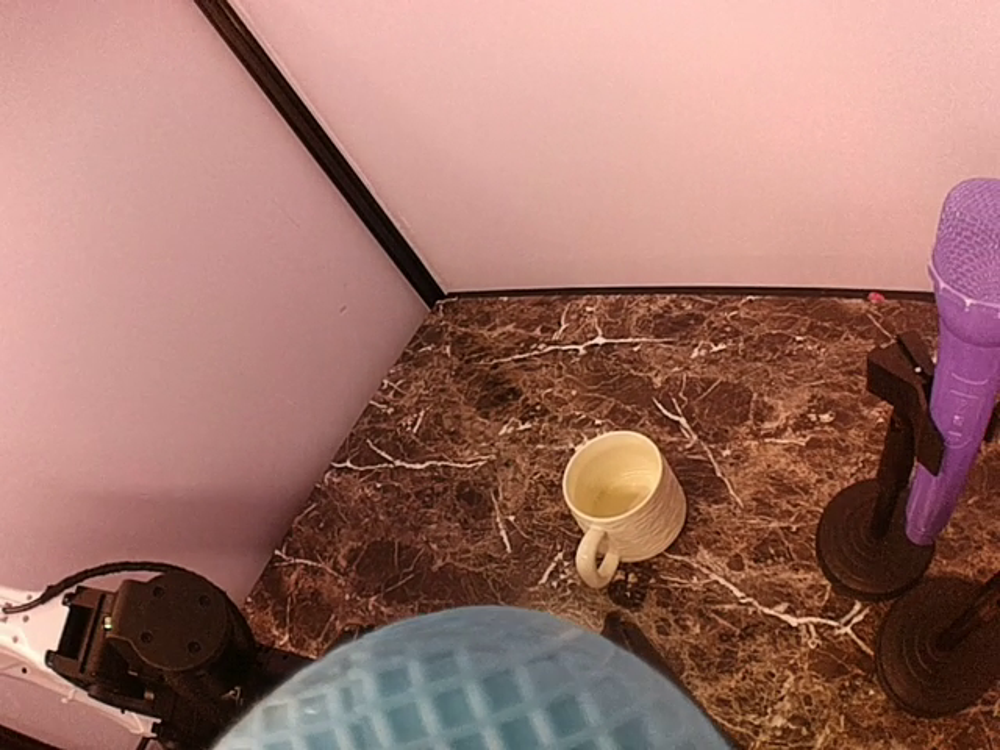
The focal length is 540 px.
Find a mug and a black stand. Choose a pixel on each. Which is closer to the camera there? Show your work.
Mug: pixel (622, 492), depth ≈ 48.7 cm
Black stand: pixel (869, 561), depth ≈ 33.6 cm
Depths: 33.6 < 48.7
Closer to the camera: black stand
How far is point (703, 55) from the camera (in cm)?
42.5
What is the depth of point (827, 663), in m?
0.32
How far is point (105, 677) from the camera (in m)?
0.23
